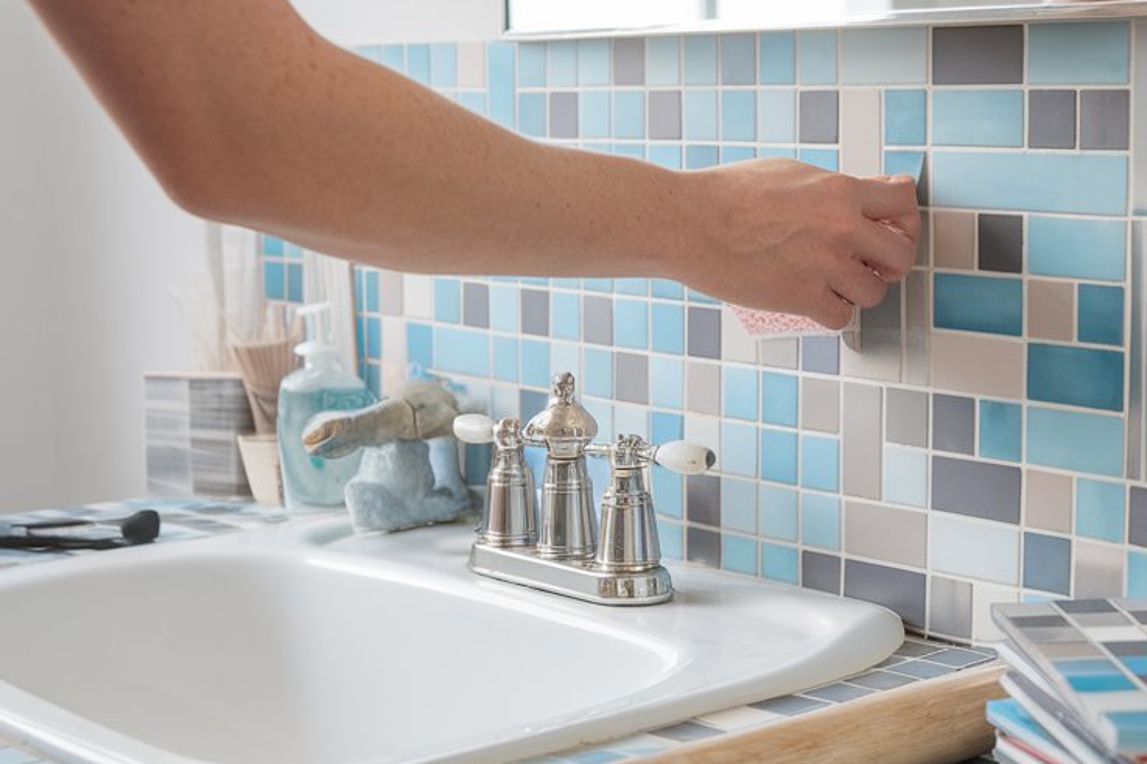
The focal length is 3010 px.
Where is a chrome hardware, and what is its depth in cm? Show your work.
Position in the image: (570, 508)
Opposite edges: (461, 417), (671, 590)
Size in the image = sqrt((671 - 461)^2 + (590 - 417)^2) = 272 px
Actual size ≈ 15.8 cm
Distance from the camera = focal length * actual size / size in the image = 3010 * 15.8 / 272 = 174.8 cm
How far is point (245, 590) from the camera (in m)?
1.856
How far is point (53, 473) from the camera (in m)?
2.567
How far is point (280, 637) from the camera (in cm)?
183.8
